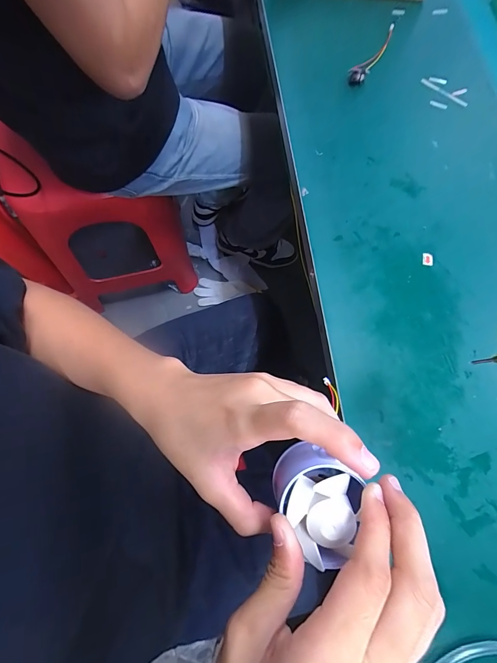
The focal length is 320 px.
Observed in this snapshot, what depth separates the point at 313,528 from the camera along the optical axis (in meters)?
0.16

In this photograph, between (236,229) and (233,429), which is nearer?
(233,429)

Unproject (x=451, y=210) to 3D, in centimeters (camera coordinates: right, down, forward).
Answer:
(20.0, -11.9, 31.9)

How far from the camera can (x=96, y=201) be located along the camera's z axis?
24.26 inches

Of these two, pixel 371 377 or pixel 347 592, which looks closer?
pixel 347 592

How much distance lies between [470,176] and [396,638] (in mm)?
385

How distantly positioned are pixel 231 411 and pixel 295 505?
59mm

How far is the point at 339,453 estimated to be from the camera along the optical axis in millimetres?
131

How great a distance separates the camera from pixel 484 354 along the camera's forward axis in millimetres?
280

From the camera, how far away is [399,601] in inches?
4.92

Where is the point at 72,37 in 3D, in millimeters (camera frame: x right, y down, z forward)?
(-192, -321, 353)

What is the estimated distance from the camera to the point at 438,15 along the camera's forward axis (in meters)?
0.38

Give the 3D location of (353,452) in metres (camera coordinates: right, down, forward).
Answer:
(0.043, 0.049, 0.131)

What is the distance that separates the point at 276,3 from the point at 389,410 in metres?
0.47

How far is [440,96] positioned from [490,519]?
0.41 metres

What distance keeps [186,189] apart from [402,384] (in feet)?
1.72

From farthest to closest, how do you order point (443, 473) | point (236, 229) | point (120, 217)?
1. point (236, 229)
2. point (120, 217)
3. point (443, 473)

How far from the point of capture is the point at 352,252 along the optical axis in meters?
0.30

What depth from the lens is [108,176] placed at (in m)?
0.58

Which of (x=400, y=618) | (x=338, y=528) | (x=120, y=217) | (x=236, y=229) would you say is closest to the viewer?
(x=400, y=618)

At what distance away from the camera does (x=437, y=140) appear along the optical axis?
33.7 cm

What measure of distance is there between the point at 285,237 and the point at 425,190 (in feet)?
2.33

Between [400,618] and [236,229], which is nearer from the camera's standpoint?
[400,618]
